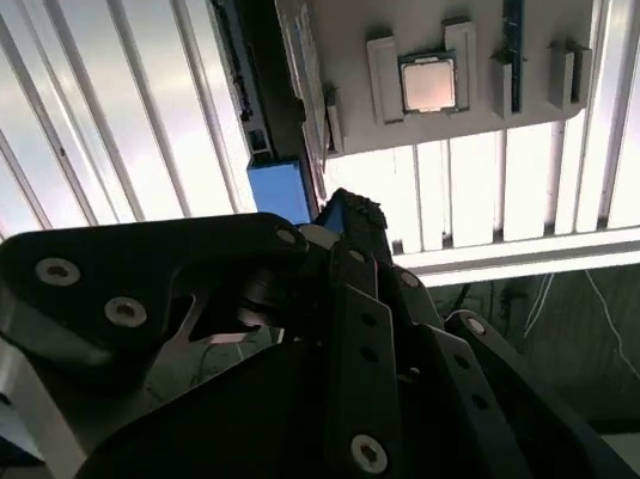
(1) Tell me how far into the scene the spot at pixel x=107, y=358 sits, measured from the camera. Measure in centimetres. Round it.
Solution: 7
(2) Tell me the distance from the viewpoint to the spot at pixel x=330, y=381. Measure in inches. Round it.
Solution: 3
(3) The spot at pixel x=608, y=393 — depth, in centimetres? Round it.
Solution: 163
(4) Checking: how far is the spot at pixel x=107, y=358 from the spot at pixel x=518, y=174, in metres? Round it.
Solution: 0.34
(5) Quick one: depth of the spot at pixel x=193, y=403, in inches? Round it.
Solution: 3
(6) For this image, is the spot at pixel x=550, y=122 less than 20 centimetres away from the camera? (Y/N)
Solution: N
